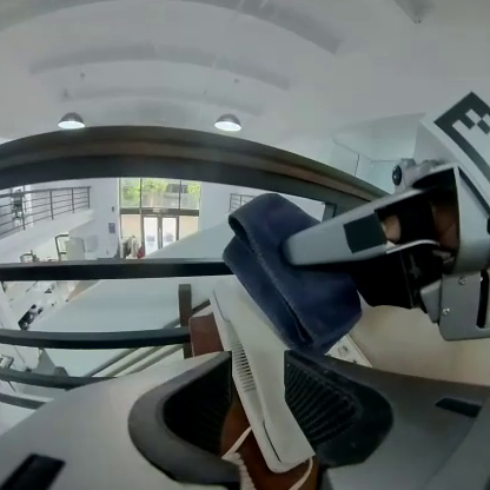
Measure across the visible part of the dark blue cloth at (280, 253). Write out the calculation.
Real size: about 13.3 cm
Endpoints: (244, 205), (342, 335)
Apparent size = sqrt((342 - 244)^2 + (335 - 205)^2) = 163 px
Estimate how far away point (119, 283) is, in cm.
177.5
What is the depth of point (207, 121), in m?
4.818
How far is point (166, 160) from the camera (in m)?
0.207
